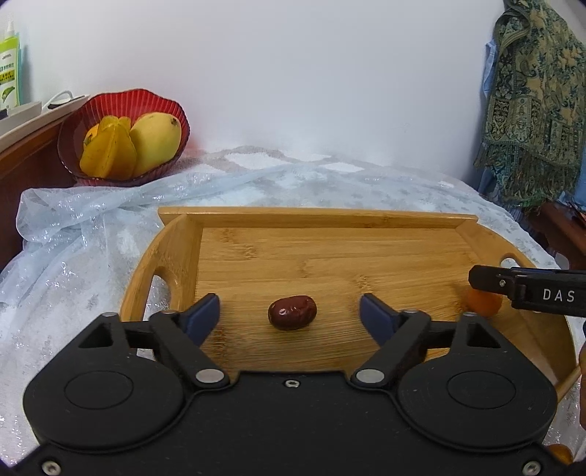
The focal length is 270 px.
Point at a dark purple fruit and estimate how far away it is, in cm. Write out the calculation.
Location: (292, 313)
Edges: (268, 317), (316, 308)
Span in the image = √((316 - 268)² + (317 - 308)²) = 49 px
Physical span ≈ 3.2 cm
Depth = focal length × physical span / span in the image = 270 × 3.2 / 49 = 17.6 cm
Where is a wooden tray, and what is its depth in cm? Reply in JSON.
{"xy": [253, 256], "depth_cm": 22.5}
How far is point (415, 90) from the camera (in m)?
0.52
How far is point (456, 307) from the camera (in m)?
0.20
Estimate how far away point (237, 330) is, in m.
0.17
